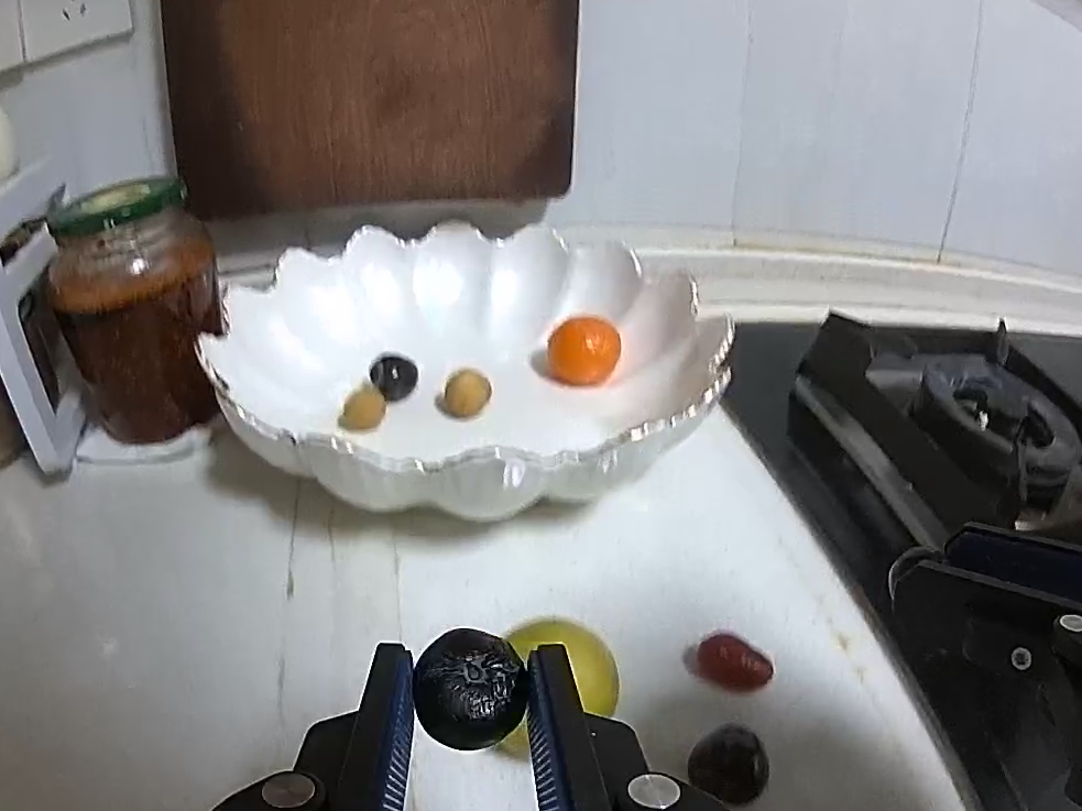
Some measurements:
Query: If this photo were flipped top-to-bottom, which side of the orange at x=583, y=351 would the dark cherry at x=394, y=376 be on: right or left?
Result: Left.
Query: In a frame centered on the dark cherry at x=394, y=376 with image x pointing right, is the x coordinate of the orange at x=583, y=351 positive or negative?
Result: Positive.
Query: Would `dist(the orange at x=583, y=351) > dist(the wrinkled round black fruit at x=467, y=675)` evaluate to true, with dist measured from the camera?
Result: Yes.
